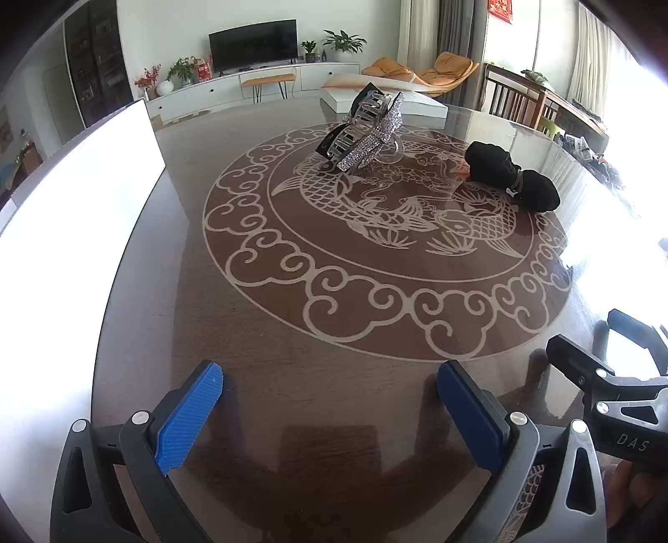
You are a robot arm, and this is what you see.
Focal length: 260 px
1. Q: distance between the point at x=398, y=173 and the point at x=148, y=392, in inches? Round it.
roughly 10 inches
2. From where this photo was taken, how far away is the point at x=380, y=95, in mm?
roughly 177 millimetres
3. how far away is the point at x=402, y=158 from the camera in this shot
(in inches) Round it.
roughly 9 inches
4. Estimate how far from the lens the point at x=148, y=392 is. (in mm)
roughly 106 millimetres
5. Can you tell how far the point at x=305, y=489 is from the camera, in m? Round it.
roughly 0.08 metres
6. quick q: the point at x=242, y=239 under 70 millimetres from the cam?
nope
